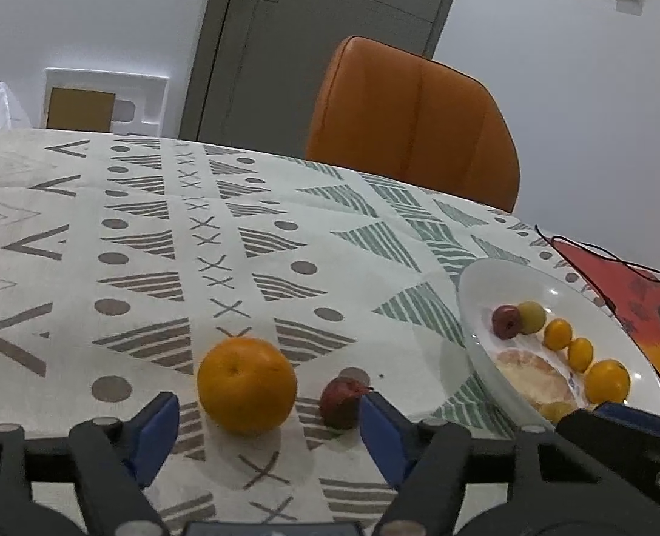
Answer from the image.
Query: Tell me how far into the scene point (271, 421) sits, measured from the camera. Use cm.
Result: Approximately 17.6 cm
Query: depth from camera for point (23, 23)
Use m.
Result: Approximately 1.114 m
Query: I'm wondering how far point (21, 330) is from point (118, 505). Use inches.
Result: Approximately 6.2 in
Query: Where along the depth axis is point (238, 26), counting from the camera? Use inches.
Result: Approximately 54.6 in
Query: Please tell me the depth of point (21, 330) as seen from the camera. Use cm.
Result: Approximately 17.3 cm
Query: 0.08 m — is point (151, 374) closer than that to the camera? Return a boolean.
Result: False
